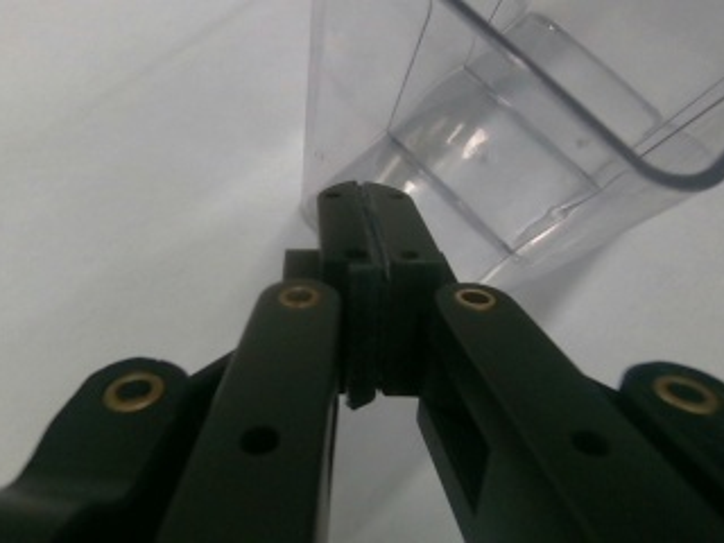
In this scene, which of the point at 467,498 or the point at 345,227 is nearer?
the point at 467,498

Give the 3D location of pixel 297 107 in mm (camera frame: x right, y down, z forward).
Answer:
(-22, -56, 166)

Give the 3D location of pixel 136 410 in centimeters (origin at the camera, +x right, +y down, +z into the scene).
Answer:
(-2.8, 1.7, 5.9)

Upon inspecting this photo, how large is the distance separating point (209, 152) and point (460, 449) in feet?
0.40

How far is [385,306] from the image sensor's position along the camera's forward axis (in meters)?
0.09

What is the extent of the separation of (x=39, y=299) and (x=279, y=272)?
0.230 feet

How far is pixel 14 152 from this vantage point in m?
0.15

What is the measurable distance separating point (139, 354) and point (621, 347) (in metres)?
0.14

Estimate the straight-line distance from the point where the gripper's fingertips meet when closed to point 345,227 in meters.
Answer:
0.007

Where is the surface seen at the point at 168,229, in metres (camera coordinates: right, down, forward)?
(-0.060, -0.013, 0.147)

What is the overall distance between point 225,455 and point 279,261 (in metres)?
0.10

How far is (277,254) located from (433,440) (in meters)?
0.08

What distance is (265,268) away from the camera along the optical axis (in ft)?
0.49

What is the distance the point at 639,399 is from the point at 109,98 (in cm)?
16.8

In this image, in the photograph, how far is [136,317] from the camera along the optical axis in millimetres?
138

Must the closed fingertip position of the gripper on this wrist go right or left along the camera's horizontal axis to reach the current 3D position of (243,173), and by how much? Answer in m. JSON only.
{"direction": "left", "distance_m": 0.035}

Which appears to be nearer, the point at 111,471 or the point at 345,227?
the point at 111,471

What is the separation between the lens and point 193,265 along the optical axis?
14.5cm

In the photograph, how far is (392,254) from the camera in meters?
0.09

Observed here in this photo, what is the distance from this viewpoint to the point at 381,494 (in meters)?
0.13

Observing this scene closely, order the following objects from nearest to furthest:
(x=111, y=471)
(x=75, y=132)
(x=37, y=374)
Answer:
1. (x=111, y=471)
2. (x=37, y=374)
3. (x=75, y=132)

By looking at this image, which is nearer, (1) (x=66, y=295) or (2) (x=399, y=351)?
(2) (x=399, y=351)

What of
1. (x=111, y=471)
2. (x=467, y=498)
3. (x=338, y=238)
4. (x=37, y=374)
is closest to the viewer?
(x=111, y=471)

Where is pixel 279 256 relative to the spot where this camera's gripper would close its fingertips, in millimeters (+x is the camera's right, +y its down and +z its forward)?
(-22, 0, 42)

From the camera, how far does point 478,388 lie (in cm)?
6.8

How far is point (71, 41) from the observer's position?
0.529 ft

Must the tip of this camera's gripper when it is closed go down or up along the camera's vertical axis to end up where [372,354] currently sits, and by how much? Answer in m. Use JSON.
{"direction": "down", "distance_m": 0.020}
